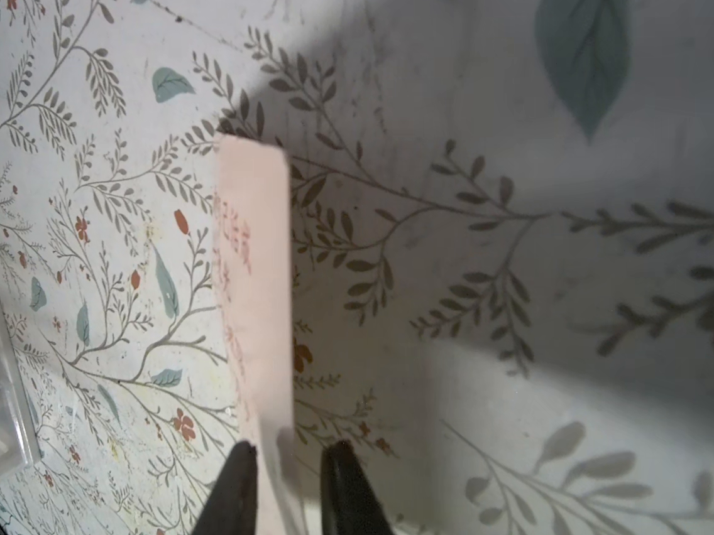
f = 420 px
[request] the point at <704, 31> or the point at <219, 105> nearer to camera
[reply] The point at <704, 31>.
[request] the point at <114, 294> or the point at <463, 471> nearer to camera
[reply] The point at <463, 471>.
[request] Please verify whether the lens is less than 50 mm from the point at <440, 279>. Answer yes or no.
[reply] No.
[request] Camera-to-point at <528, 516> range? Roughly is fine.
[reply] 118 mm.
